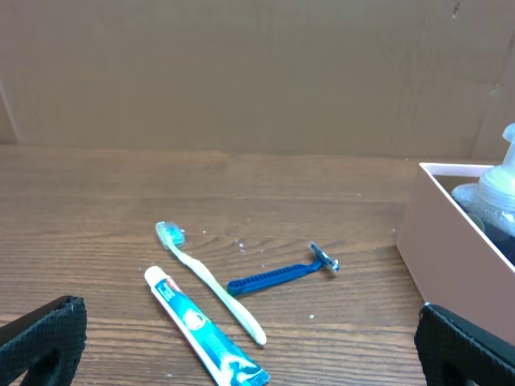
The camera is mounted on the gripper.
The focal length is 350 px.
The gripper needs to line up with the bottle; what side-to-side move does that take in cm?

right by 18.8

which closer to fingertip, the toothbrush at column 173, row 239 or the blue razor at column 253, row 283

blue razor

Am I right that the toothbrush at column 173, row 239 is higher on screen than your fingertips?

yes

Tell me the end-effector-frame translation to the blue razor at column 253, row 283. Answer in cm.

right by 0.4; down by 14.6; forward by 18.5

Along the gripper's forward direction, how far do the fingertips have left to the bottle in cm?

16.1

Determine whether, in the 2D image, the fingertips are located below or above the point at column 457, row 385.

above

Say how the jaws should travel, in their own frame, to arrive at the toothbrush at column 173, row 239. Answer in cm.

left by 8.3; down by 14.0; forward by 24.9

